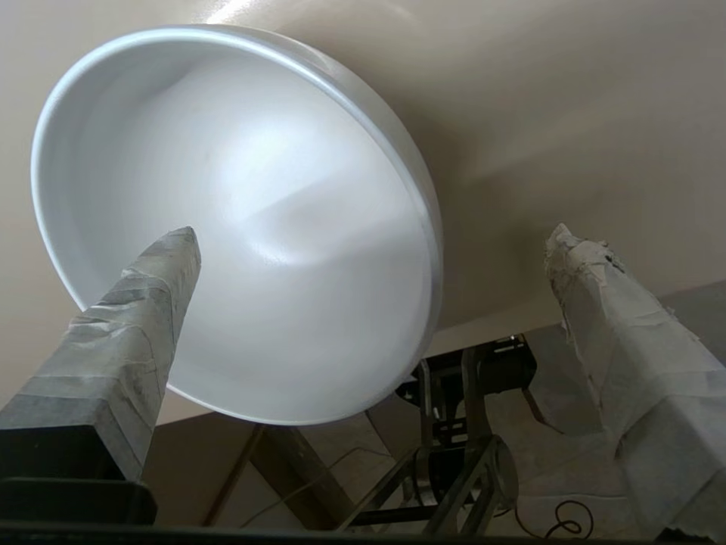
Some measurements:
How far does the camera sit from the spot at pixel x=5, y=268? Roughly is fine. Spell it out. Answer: Twenty-two centimetres.
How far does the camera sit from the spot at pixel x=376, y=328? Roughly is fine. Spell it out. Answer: Fifteen centimetres.
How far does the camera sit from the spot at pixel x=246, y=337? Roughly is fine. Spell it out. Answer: Seventeen centimetres.
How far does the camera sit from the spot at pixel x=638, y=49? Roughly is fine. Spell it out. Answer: Twelve centimetres.
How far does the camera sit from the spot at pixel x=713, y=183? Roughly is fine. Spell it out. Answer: Fourteen centimetres.
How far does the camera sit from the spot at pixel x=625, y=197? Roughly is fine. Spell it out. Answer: Fourteen centimetres.
